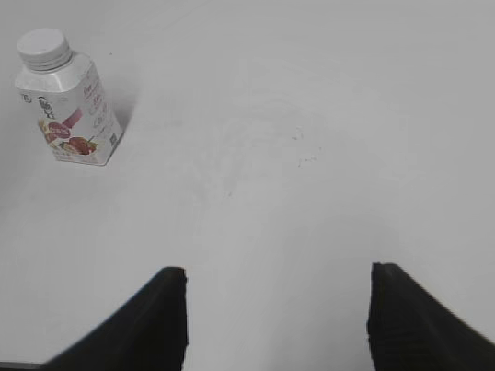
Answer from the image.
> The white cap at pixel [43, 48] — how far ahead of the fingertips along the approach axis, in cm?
29.8 centimeters
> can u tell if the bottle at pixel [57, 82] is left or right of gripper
Left
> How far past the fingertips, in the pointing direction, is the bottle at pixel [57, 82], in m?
0.299 meters
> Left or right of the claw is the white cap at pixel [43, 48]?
Left
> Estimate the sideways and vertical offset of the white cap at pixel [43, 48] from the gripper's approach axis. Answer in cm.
Left by 18.7 centimeters, up by 3.5 centimeters
